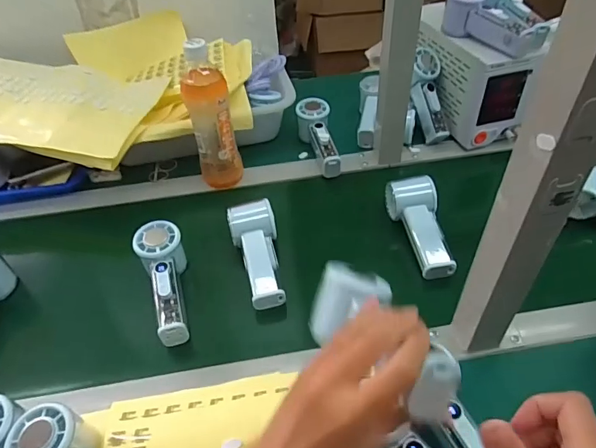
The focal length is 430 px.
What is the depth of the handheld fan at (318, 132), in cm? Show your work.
Endpoints: (310, 96), (327, 178)
True size ~ 14.1 cm
Size in the image = sqrt((327 - 310)**2 + (178 - 96)**2) = 84 px
Distance = focal length * true size / size in the image = 430 * 14.1 / 84 = 72.2 cm
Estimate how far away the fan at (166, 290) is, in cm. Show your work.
Endpoints: (151, 221), (182, 344)
True size ~ 15.7 cm
Size in the image = sqrt((182 - 151)**2 + (344 - 221)**2) = 127 px
Distance = focal length * true size / size in the image = 430 * 15.7 / 127 = 53.2 cm
